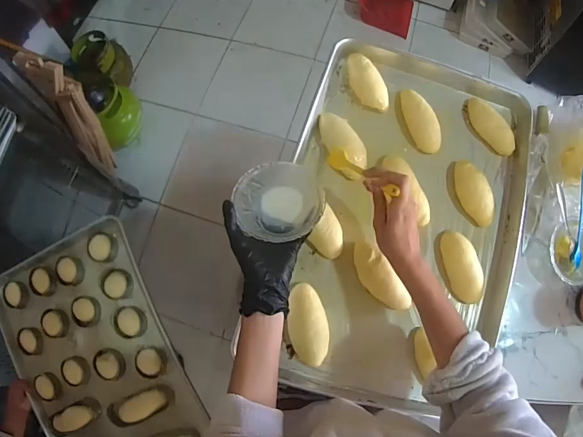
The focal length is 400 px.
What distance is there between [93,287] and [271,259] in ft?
1.421

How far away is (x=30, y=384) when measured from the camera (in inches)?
25.40

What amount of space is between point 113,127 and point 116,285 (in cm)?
84.3

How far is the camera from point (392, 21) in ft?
5.223

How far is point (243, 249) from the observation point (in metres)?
0.493

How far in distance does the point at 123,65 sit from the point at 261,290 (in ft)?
4.378

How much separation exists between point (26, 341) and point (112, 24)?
5.022 ft

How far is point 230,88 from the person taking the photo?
5.171 feet

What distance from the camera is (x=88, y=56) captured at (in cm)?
140.2

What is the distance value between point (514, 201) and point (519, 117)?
0.552ft

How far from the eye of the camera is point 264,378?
44.6 cm

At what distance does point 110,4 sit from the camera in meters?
1.584

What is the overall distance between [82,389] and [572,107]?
1132 millimetres

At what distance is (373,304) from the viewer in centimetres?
60.9

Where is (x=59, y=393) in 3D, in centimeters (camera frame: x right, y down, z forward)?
(-47.9, 36.8, 65.0)

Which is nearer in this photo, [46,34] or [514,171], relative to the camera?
[514,171]

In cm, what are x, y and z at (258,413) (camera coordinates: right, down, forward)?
(-4.1, 22.3, 40.9)

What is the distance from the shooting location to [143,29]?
62.26 inches

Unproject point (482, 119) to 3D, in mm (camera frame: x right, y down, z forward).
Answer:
(350, -177, 648)

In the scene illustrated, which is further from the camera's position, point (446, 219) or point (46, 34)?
point (46, 34)
